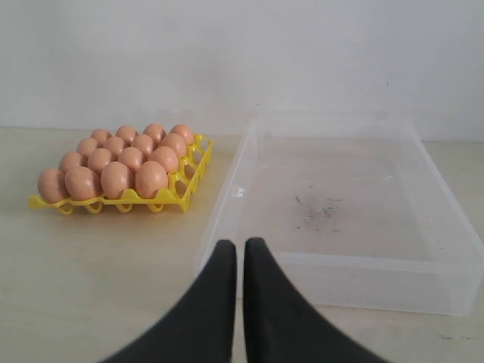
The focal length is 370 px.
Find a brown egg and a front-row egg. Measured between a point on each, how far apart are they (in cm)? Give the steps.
Brown egg: at (152, 178), depth ≈ 52.3 cm
Front-row egg: at (163, 155), depth ≈ 56.2 cm
Difference in the image plane ≈ 3.4 cm
Depth difference = 56.2 − 52.3 = 3.9 cm
Distance = √(difference in the image plane² + depth difference²) = √(3.4² + 3.9²) = 5.2 cm
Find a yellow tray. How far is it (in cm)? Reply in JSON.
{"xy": [167, 196], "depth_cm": 51.4}
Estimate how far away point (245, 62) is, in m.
0.683
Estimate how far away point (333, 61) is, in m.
0.634
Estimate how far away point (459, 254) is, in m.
0.367
